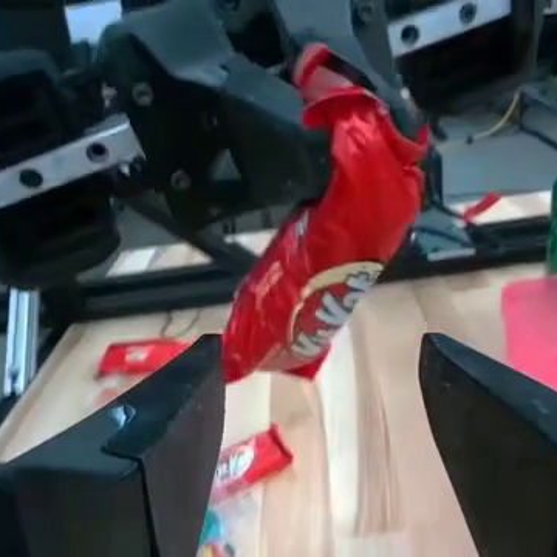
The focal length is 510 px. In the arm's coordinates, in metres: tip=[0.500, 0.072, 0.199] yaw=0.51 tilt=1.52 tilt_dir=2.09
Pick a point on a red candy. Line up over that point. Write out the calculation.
Red candy: at (330, 239)
Spot straight below the gripper: (337, 360)
Error right in the image ≈ 0.002 m
Error up in the image ≈ -0.006 m, ignoring height (the point only appears above the landing spot because of the viewpoint)
Image right, in the arm's axes = (cos(yaw), sin(yaw)) = (cos(0.51), sin(0.51)) = (0.873, 0.488)
Image up, in the arm's axes = (-sin(yaw), cos(yaw)) = (-0.488, 0.873)
Move = error right × image right + error up × image up = 0.002 × (0.873, 0.488) + (-0.006) × (-0.488, 0.873) = (0.005, -0.004) m
Goal = tip + move = (0.500, 0.072) + (0.005, -0.004) = (0.505, 0.068) m
Distance to move = √(0.005² + (-0.004)²) = 0.006 m
Lined up already (within 0.02 m)? 0.006 < 0.02, so yes
